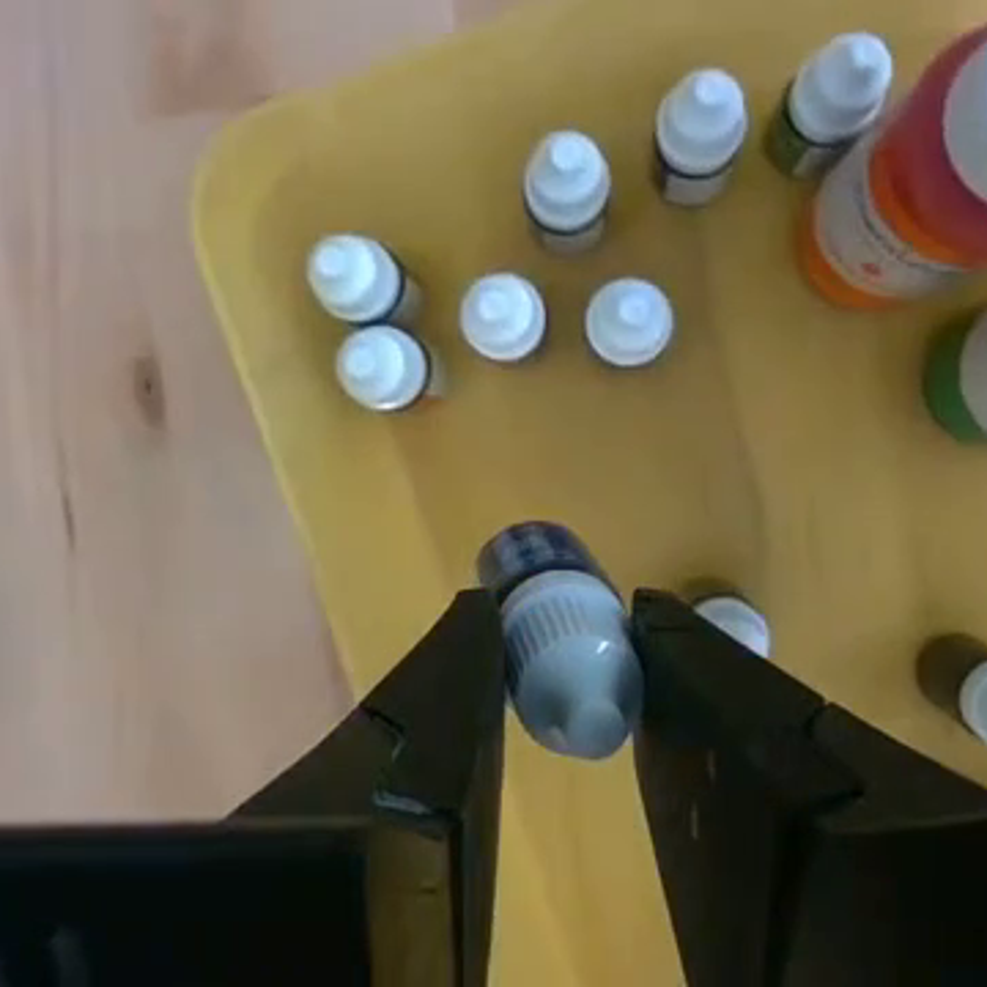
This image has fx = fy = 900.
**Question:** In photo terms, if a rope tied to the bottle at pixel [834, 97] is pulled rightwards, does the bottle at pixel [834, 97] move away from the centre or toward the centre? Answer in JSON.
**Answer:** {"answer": "away from the centre"}

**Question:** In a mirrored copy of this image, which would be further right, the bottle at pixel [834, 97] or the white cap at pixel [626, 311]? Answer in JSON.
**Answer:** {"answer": "the white cap"}

